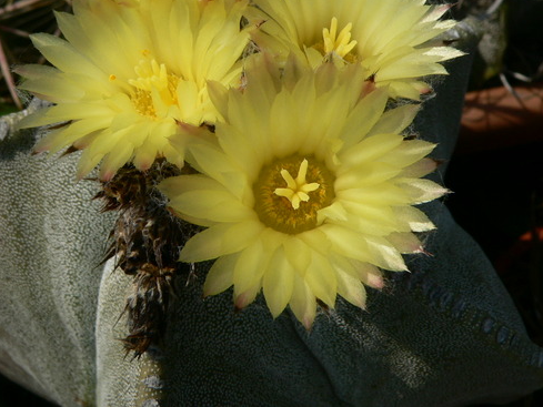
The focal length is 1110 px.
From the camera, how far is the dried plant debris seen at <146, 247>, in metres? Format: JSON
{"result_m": 0.242}
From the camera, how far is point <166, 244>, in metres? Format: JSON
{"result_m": 0.242}
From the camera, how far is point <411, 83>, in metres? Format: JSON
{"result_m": 0.235}
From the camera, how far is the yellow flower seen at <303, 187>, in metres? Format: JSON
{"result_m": 0.232}
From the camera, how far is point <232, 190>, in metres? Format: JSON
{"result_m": 0.221}
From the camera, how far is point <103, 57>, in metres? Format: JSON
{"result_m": 0.234}
